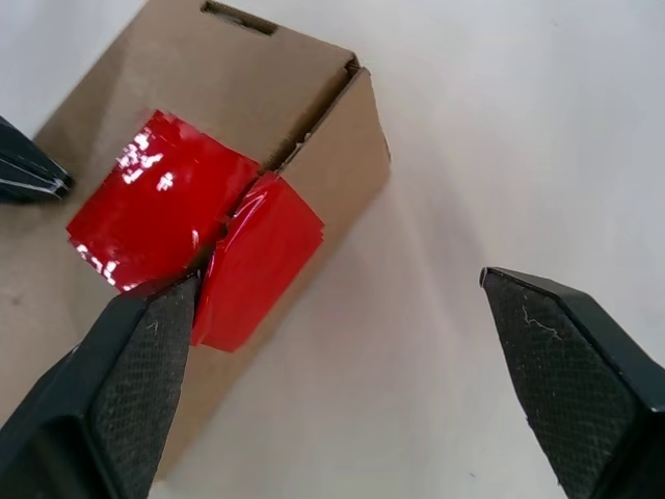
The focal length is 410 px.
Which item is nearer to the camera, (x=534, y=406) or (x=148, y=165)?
(x=534, y=406)

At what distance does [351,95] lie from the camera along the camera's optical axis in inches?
4.41

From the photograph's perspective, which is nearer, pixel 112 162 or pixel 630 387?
pixel 630 387

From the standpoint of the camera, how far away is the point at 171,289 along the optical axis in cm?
8.1

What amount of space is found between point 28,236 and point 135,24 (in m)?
0.084

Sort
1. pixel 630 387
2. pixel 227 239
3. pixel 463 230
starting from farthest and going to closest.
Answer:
pixel 463 230, pixel 227 239, pixel 630 387

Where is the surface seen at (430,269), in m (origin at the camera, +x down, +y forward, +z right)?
(0.009, 0.144, 0.037)

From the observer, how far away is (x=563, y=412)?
0.231 feet

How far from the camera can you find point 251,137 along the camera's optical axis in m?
0.112

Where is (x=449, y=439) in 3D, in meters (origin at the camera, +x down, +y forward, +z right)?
(0.058, 0.120, 0.037)

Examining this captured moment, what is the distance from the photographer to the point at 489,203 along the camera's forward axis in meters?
0.146

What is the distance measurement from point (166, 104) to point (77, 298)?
0.065 metres

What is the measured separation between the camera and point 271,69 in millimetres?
117

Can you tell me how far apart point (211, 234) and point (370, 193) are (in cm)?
6.9

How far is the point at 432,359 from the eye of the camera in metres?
0.132

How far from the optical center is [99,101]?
0.458 feet

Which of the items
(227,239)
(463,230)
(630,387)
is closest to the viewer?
(630,387)

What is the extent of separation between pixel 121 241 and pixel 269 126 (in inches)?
2.01

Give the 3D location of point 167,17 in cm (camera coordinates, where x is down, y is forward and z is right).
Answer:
(-7.9, 14.3, -5.5)

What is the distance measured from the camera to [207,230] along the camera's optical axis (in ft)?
0.334

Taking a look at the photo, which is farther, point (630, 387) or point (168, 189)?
point (168, 189)

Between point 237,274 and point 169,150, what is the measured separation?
4.0 centimetres
